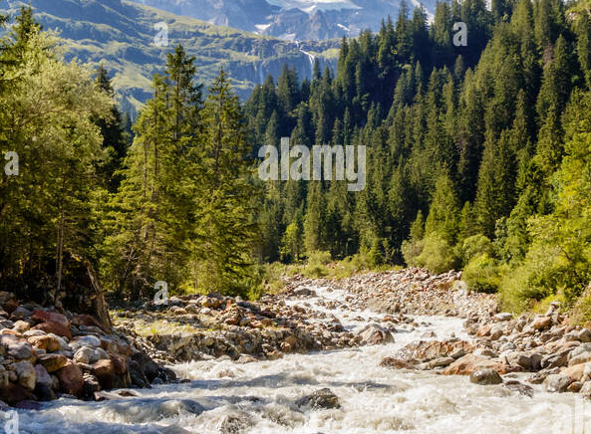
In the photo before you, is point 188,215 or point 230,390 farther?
point 188,215

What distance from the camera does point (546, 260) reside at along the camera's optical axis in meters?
27.3

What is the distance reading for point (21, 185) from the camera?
1845cm

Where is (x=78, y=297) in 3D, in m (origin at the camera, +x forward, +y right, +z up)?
(18.91, -7.14, -2.64)

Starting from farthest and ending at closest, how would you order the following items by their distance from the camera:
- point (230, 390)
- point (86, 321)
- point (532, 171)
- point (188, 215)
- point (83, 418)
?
1. point (532, 171)
2. point (188, 215)
3. point (86, 321)
4. point (230, 390)
5. point (83, 418)

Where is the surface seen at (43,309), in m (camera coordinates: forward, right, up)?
(16.77, -7.33, -2.68)

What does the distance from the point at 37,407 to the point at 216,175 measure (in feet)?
86.8

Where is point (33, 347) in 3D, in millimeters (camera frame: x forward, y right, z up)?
(12790, -5806, -2908)

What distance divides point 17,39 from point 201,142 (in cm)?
1094

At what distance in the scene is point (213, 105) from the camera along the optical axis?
39.7 meters

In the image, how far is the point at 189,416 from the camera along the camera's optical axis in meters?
10.7

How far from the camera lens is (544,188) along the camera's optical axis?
195ft

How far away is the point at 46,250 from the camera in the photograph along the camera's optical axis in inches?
767

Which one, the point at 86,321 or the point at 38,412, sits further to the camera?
the point at 86,321

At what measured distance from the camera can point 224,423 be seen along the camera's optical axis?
10.1m

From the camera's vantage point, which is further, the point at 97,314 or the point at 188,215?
the point at 188,215

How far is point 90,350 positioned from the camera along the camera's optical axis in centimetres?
1393

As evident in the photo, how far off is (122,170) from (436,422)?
23657mm

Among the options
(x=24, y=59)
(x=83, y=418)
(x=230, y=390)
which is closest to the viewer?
(x=83, y=418)

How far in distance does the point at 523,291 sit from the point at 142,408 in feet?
74.3

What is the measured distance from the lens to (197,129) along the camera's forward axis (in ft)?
114

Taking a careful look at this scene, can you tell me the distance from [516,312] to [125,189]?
67.1 ft

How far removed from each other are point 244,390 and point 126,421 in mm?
3988
